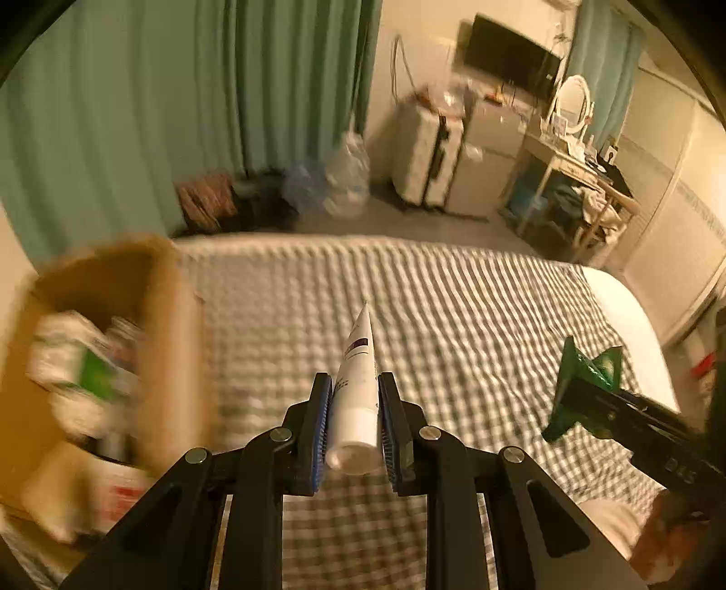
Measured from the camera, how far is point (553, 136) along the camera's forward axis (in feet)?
4.184

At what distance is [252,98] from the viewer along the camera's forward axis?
4.422 ft

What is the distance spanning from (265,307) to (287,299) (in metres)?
0.032

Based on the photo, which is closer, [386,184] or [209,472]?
[209,472]

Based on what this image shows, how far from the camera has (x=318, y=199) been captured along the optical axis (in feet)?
4.753

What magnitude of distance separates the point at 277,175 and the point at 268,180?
0.122 m

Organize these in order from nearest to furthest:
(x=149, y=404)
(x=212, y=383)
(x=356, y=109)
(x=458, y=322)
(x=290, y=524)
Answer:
(x=149, y=404) → (x=290, y=524) → (x=212, y=383) → (x=458, y=322) → (x=356, y=109)

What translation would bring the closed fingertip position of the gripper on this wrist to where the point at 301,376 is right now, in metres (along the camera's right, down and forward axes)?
(-0.056, 0.040, 0.177)

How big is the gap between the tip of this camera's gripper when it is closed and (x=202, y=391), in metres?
0.161

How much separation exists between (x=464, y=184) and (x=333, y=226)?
0.858m

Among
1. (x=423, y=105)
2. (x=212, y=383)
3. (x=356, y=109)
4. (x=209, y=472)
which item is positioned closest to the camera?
(x=209, y=472)

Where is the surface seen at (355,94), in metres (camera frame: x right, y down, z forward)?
(0.022, -1.395, 1.414)

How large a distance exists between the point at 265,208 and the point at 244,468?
62.15 inches

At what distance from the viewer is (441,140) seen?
50.38 inches

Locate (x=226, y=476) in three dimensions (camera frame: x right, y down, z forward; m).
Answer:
(-0.034, 0.045, 0.060)

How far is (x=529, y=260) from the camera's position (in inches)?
18.05

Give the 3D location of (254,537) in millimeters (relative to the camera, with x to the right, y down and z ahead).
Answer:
(-20, 47, 41)

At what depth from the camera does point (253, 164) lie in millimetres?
1736

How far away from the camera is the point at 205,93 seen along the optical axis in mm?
1046

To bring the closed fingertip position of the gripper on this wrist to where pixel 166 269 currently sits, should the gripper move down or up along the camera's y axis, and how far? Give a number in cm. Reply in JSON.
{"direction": "up", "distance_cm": 6.8}

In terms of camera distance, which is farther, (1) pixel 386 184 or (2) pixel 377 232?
(1) pixel 386 184

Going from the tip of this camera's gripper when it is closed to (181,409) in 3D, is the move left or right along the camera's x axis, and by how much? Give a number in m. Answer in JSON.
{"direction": "left", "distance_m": 0.117}

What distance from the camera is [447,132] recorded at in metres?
1.229

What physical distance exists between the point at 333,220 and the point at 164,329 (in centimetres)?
142.8

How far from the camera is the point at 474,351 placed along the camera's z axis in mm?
343

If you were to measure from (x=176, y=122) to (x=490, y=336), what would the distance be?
4.843 ft

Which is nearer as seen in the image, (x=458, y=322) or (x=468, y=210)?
(x=458, y=322)
